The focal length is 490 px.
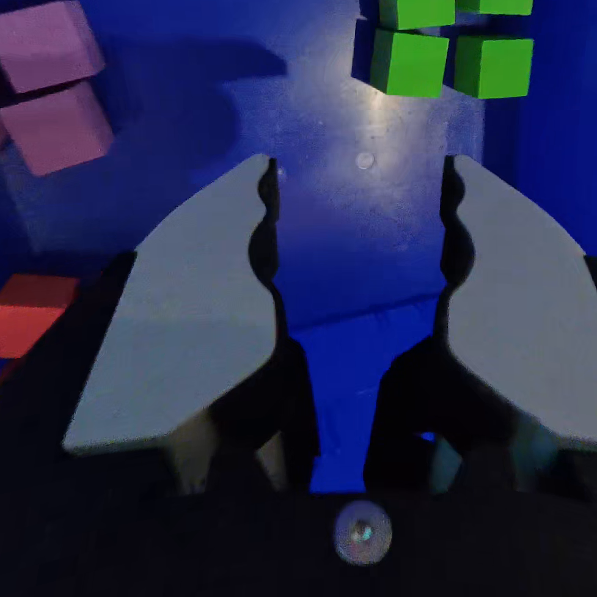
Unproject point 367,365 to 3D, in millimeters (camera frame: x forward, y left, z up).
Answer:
(254, -36, -30)

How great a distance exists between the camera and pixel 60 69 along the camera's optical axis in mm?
167

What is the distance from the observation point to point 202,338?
0.081 m

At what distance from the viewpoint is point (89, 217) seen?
224mm

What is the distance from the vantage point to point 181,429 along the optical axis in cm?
7.0

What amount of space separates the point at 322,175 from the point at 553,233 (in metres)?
0.151

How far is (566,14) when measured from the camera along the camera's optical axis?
0.583ft

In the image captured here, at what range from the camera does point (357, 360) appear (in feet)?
0.842

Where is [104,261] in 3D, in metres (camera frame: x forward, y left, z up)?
(0.237, 0.086, 0.020)

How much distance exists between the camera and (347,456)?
0.737ft

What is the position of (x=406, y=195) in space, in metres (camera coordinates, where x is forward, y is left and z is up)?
(0.244, -0.056, 0.054)

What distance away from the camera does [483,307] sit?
0.081m

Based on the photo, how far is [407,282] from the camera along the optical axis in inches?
10.74
